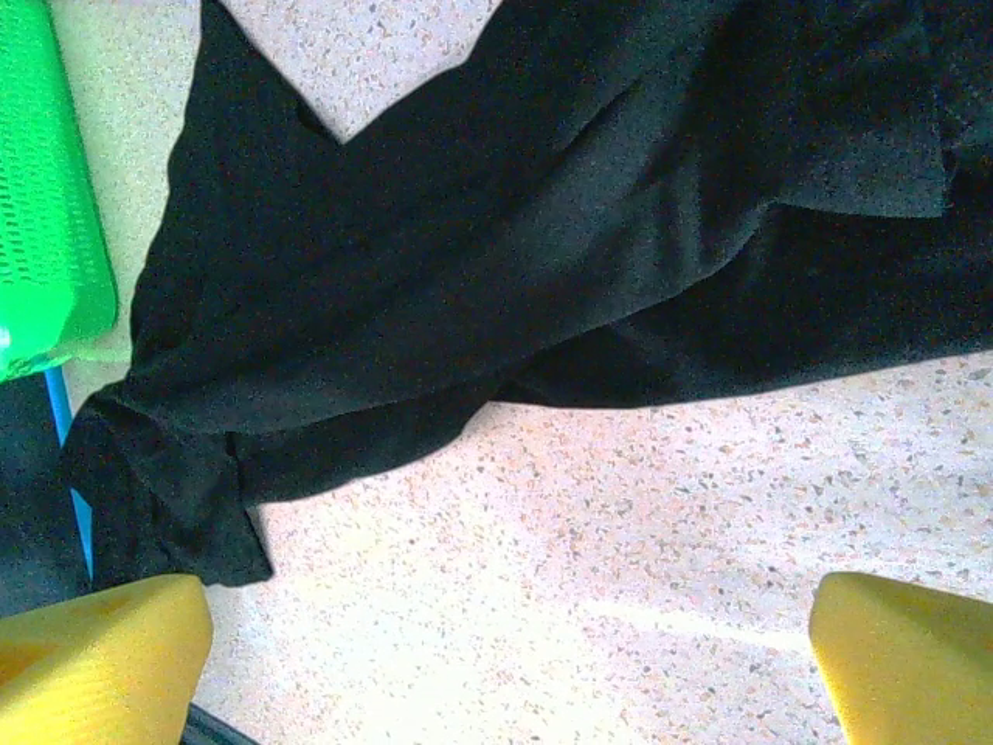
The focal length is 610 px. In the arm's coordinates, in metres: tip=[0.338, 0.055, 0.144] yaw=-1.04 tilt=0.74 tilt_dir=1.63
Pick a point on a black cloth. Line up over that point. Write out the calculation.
Black cloth: pixel (657, 200)
Spot straight below the gripper: (765, 436)
Offset right in the image ~ -0.027 m
Offset up in the image ~ 0.073 m
Image right, in the arm's axes = (cos(yaw), sin(yaw)) = (cos(-1.04), sin(-1.04)) = (0.506, -0.862)
Image up, in the arm's axes = (-sin(yaw), cos(yaw)) = (0.862, 0.506)
Move = offset right * image right + offset up * image up = -0.027 * (0.506, -0.862) + 0.073 * (0.862, 0.506) = (0.049, 0.060) m
Target = tip + move = (0.338, 0.055) + (0.049, 0.060) = (0.387, 0.115) m
Length of the move = sqrt(0.049**2 + 0.060**2) = 0.077 m
Lined up already (within 0.02 m)? 0.077 >= 0.02, so no
